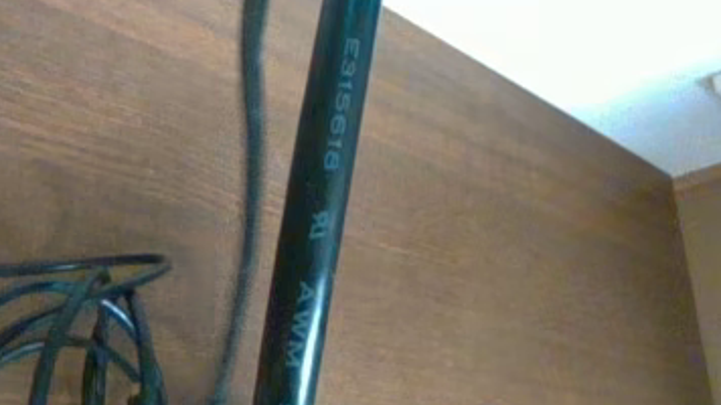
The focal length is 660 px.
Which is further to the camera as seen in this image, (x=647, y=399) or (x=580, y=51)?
(x=647, y=399)

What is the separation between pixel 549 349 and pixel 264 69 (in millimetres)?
389

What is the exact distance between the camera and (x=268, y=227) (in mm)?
460

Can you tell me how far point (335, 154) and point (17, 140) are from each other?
343 mm

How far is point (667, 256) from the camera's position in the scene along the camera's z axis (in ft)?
3.024

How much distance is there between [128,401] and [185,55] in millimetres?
239

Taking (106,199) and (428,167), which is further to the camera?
(428,167)

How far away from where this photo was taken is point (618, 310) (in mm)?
782

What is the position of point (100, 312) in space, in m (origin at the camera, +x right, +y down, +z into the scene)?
(-0.145, 0.061, 0.348)

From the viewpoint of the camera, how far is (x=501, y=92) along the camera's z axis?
743 mm

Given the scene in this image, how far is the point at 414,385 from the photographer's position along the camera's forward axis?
0.514 m

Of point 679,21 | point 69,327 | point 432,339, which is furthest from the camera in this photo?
point 679,21

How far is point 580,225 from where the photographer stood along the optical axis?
30.57 inches

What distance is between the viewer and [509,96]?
75.1 centimetres

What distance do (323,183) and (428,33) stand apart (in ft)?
2.072

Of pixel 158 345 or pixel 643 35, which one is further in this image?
pixel 643 35

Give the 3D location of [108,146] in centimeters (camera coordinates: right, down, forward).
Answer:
(-15.5, -3.4, 39.1)

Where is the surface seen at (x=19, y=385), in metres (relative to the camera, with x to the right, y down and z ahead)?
(-0.175, 0.094, 0.313)

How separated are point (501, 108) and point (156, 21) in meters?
0.407

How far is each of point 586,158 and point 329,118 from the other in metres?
0.816

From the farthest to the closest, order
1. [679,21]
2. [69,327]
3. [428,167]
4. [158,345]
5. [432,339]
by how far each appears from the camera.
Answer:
[679,21], [428,167], [432,339], [158,345], [69,327]

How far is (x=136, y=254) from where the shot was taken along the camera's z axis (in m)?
0.381

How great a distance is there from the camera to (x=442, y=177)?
62.0 cm
